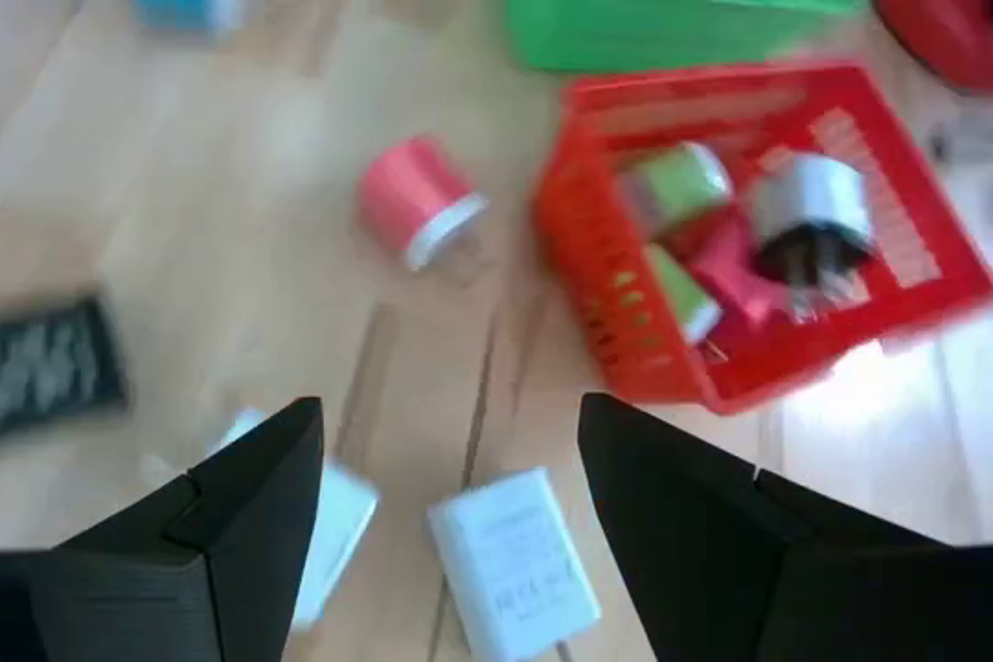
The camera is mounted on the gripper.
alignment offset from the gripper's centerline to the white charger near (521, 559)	right by 2.1 cm / down by 6.6 cm
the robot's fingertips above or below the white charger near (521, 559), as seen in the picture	above
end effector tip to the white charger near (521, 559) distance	8.1 cm
